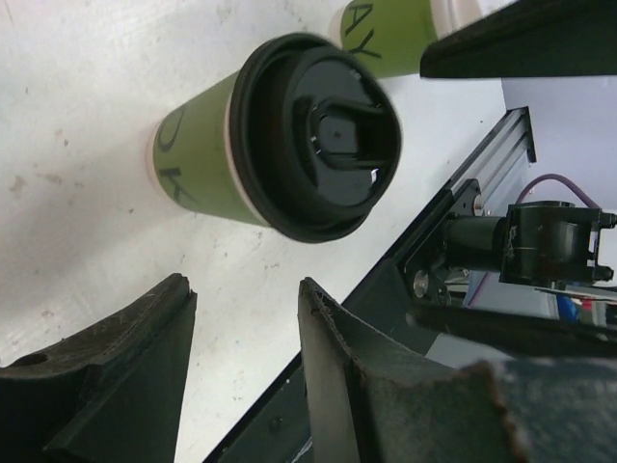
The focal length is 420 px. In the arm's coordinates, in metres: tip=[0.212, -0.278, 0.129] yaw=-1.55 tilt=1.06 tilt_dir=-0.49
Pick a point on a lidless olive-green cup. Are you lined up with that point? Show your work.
Lidless olive-green cup: at (386, 31)
Where the gripper would land if it went straight down: (113, 262)
Error right in the image ~ 0.175 m
Error up in the image ~ 0.164 m
Image right, in the arm's axes = (cos(yaw), sin(yaw)) = (cos(-1.55), sin(-1.55)) = (0.021, -1.000)
Image up, in the arm's axes = (-sin(yaw), cos(yaw)) = (1.000, 0.021)
Move = error right * image right + error up * image up = 0.175 * (0.021, -1.000) + 0.164 * (1.000, 0.021) = (0.168, -0.172) m
Target = tip + move = (0.212, -0.278) + (0.168, -0.172) = (0.380, -0.450) m
Length of the move = sqrt(0.168**2 + (-0.172)**2) = 0.240 m
Lined up (within 0.02 m)? 0.240 >= 0.02, so no
